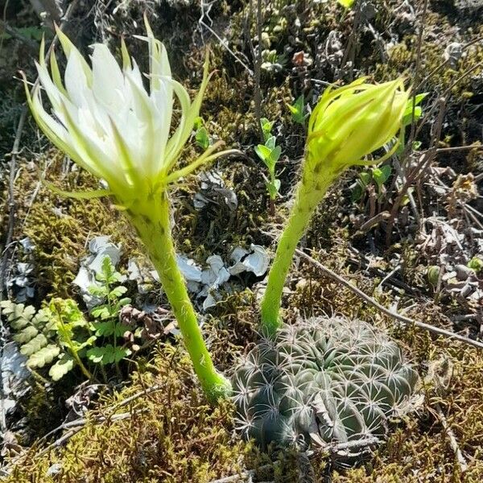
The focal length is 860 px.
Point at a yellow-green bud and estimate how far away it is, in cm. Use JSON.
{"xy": [353, 123], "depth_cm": 32.1}
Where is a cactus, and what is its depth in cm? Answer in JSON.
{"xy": [323, 386], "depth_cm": 36.7}
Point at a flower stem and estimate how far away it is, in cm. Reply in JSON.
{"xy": [176, 286], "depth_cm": 34.9}
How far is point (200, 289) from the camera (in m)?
0.462
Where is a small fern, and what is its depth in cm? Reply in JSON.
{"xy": [109, 315], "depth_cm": 43.3}
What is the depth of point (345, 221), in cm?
48.4
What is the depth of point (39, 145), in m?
0.539
